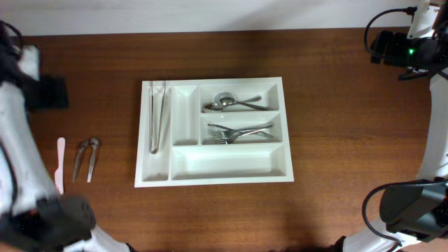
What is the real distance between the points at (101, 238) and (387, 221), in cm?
48.6
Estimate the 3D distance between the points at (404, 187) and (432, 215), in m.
0.06
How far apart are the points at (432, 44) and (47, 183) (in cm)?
61.7
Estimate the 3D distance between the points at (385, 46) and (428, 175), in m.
0.33
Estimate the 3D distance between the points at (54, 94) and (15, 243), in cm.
30.1
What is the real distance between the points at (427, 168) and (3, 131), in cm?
58.8
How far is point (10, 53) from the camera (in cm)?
48.1
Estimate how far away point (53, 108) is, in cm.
63.0
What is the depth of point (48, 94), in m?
0.62
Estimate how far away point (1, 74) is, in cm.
43.6
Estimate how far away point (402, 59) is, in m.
0.65
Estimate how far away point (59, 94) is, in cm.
64.5
